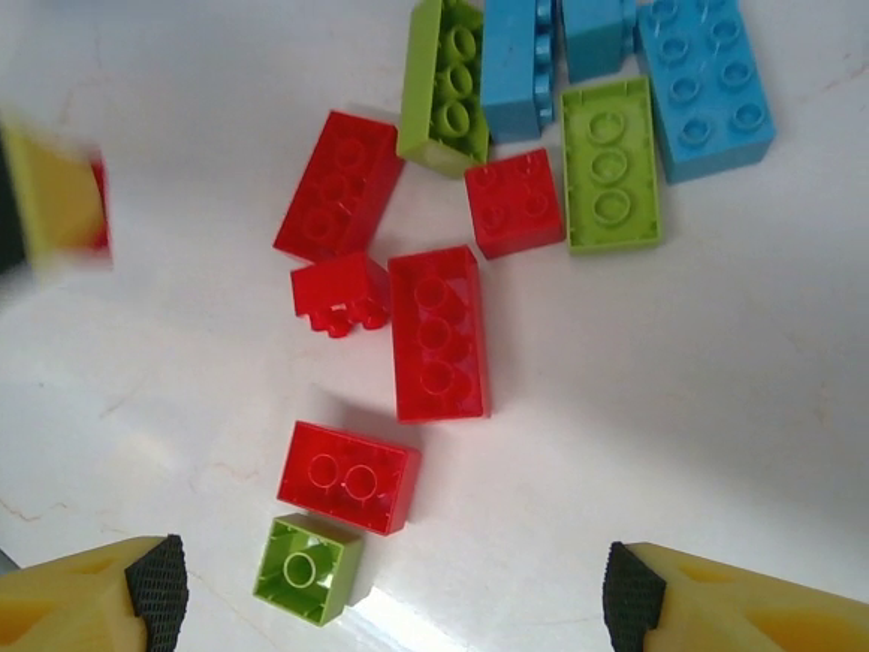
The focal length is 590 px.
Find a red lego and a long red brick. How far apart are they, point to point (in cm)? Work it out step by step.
Red lego: pixel (349, 476), depth: about 22.1 cm
Long red brick: pixel (437, 332), depth: about 21.8 cm
Difference in the image plane: about 6.3 cm
Depth difference = 22.1 - 21.8 = 0.3 cm
Distance = sqrt(difference in the image plane^2 + depth difference^2) = sqrt(6.3^2 + 0.3^2) = 6.3 cm
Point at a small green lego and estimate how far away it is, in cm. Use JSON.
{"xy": [307, 567], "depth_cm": 22.9}
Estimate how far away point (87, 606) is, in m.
0.068
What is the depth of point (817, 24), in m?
0.209
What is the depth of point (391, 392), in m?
0.243
